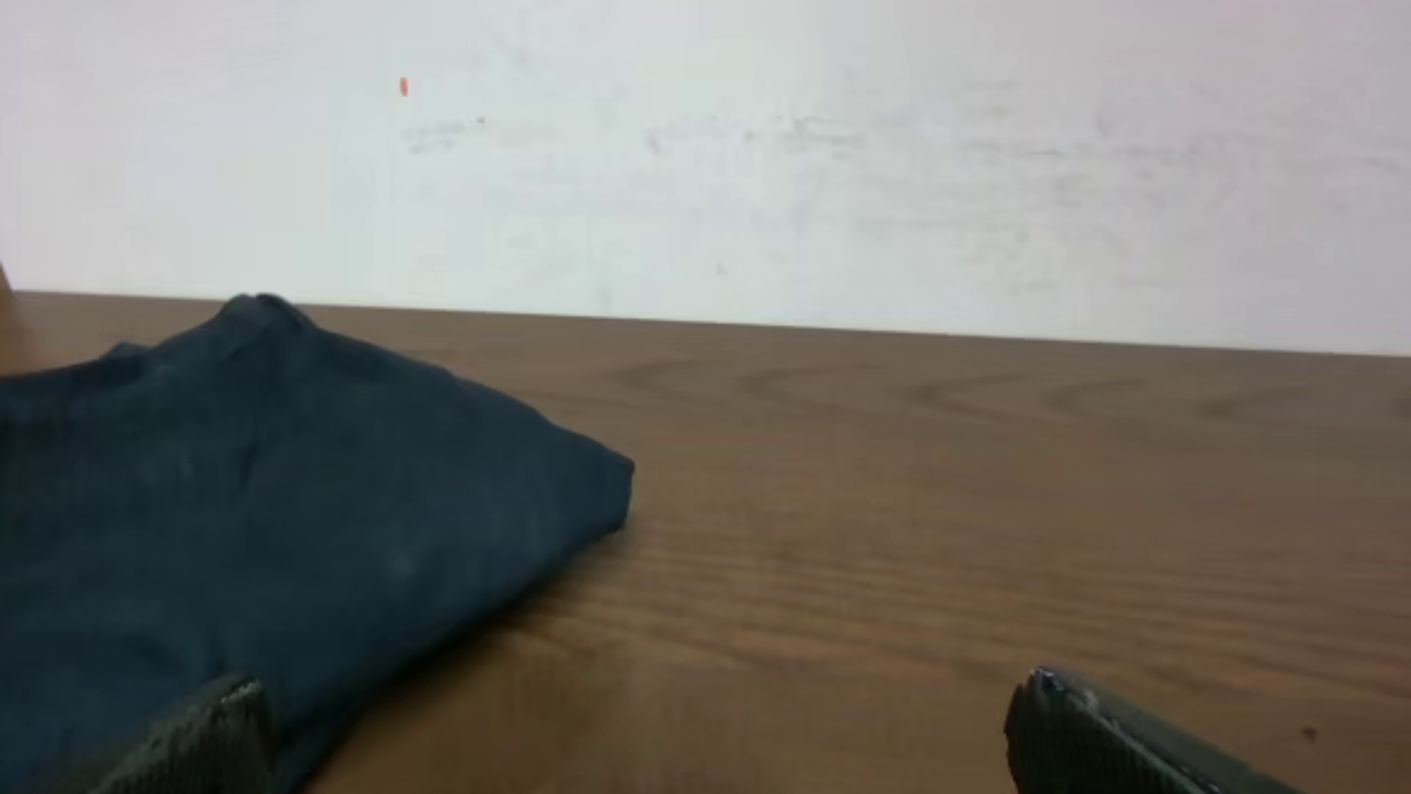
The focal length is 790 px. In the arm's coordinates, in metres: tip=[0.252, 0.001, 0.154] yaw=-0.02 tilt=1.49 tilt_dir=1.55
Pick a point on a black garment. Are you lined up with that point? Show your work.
Black garment: pixel (249, 503)
Where the gripper would land if it went straight down: below the image
Gap right in the image ≈ -0.136 m
Gap up in the image ≈ 0.160 m
Image right, in the arm's axes = (cos(yaw), sin(yaw)) = (cos(-0.02), sin(-0.02)) = (1.000, -0.020)
Image up, in the arm's axes = (-sin(yaw), cos(yaw)) = (0.020, 1.000)
Move = gap right * image right + gap up * image up = -0.136 * (1.000, -0.020) + 0.160 * (0.020, 1.000) = (-0.133, 0.163) m
Goal = tip + move = (0.252, 0.001) + (-0.133, 0.163) = (0.119, 0.164) m
Length of the move = sqrt((-0.133)^2 + 0.163^2) = 0.210 m
Lined up (within 0.02 m)? 0.210 >= 0.02, so no
